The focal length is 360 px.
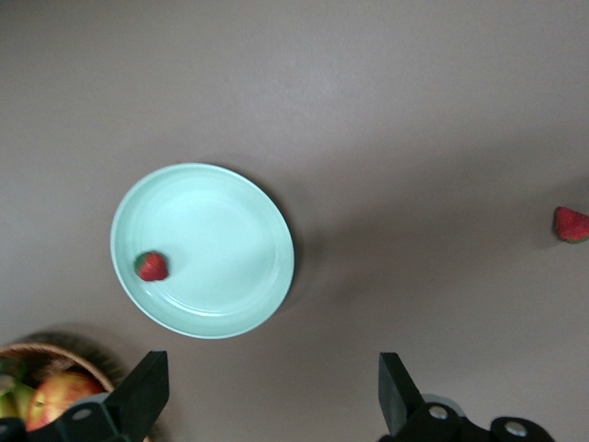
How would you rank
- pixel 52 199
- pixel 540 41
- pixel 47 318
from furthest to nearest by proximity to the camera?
pixel 47 318
pixel 52 199
pixel 540 41

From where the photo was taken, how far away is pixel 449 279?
1.298 ft

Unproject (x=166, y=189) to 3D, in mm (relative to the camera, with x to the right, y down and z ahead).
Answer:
(-140, -38, 379)

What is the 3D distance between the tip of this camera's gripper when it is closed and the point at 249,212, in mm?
233

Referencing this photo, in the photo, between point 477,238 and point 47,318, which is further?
point 47,318

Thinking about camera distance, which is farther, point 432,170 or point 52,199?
point 52,199

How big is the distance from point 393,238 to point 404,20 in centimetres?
21.4

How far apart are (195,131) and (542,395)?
19.89 inches

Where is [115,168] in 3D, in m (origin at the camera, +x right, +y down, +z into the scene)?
(-0.198, -0.062, 0.387)

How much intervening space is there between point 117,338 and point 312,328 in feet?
0.799

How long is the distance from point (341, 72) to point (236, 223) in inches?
7.41

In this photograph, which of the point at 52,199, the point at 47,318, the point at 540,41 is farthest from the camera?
the point at 47,318

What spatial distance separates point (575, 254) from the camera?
380 millimetres

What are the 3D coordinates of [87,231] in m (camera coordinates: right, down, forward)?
(-0.241, 0.008, 0.408)

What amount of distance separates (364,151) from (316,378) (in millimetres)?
278

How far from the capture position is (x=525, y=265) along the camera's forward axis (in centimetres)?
38.6

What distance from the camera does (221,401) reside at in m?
0.456

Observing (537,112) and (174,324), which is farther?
(174,324)

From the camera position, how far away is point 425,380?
430mm

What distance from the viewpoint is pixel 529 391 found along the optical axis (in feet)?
1.394

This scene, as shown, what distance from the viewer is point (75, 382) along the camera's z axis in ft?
1.344

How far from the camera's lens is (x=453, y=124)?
1.162ft

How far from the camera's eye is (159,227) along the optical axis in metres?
0.394

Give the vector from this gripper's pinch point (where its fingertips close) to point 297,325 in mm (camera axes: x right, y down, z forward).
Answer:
(11, 56, 257)

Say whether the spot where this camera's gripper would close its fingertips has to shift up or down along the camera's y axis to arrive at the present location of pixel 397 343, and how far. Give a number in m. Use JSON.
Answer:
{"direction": "down", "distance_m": 0.078}

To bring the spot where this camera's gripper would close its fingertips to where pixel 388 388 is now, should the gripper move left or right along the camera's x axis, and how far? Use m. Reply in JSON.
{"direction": "right", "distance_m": 0.045}

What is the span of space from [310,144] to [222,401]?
0.342 meters
